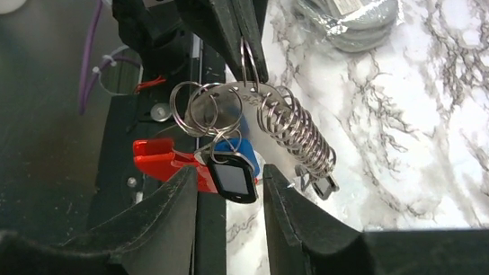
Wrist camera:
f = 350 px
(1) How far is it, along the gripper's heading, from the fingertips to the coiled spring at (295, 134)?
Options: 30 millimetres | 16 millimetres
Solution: 16 millimetres
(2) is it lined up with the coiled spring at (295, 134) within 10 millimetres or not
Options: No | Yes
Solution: No
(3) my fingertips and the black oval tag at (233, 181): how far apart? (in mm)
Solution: 5 millimetres
